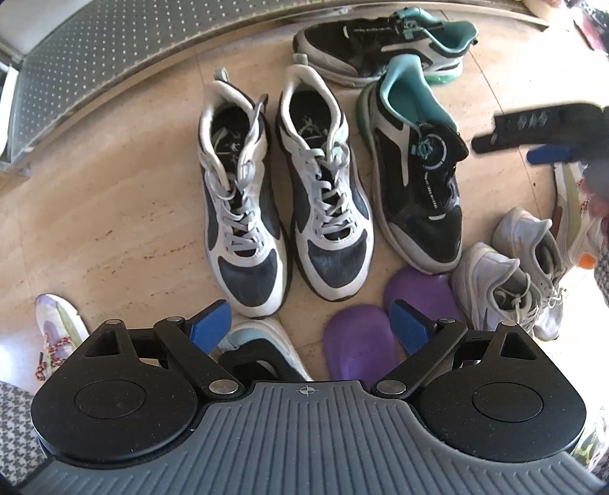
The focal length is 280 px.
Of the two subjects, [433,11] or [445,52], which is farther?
[433,11]

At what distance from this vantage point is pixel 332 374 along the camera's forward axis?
318 mm

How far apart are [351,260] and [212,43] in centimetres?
33.8

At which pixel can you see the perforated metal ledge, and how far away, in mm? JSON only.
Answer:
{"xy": [95, 76], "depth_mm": 280}

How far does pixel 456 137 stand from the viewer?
24.7 cm

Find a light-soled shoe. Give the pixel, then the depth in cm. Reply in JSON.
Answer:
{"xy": [263, 350], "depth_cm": 24.9}

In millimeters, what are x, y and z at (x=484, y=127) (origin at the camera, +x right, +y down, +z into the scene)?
(266, -168, 351)

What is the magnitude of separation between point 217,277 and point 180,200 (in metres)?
0.12

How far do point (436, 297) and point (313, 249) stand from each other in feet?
0.54

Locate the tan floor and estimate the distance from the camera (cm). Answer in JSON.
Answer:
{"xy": [113, 228], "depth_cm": 33.0}

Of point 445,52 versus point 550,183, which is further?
point 550,183

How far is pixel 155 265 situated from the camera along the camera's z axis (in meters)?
0.33

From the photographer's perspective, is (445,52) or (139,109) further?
(139,109)

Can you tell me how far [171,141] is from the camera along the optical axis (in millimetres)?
335

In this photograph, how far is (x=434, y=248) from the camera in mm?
298

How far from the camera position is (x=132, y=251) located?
330 millimetres

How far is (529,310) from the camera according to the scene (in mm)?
271

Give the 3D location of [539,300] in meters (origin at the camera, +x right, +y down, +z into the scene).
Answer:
(0.287, 0.080, 0.262)

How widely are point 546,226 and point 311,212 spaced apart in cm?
29.3

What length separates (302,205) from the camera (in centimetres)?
28.4
